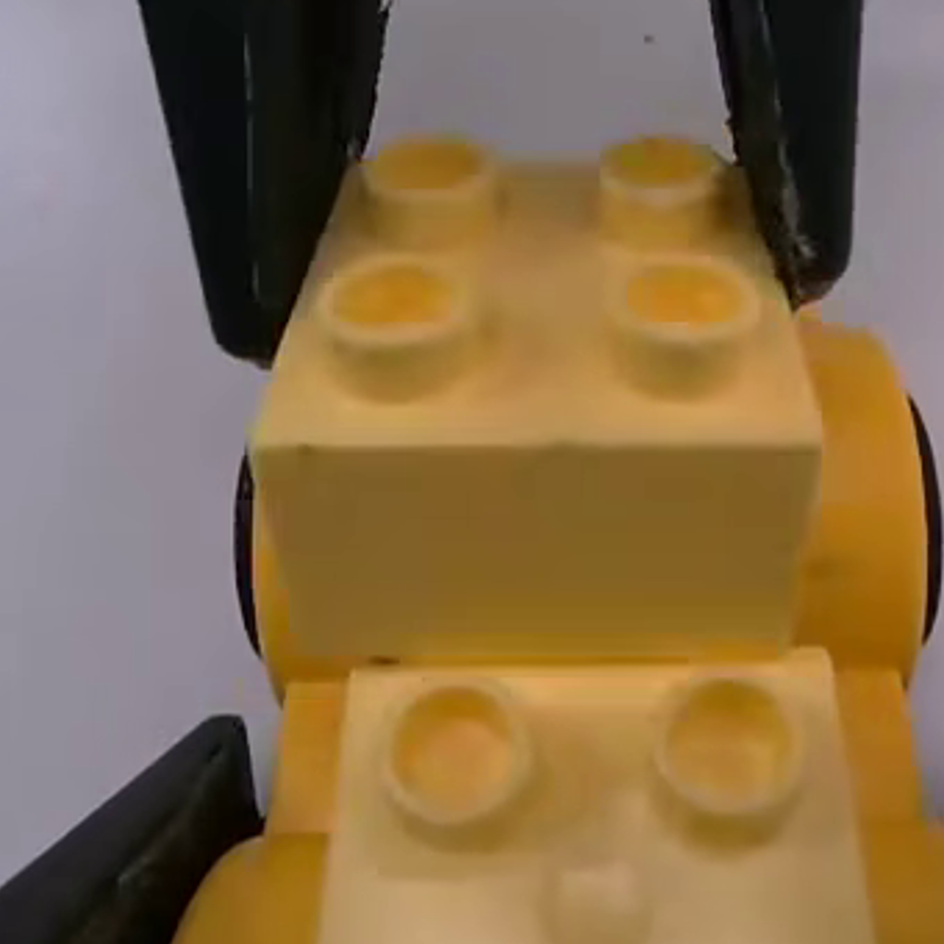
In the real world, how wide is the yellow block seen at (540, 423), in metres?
0.033 metres

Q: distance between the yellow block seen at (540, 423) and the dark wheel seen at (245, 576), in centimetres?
4.2 centimetres

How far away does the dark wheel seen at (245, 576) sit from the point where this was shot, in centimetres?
9.3 centimetres

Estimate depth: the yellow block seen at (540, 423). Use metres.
0.064 metres

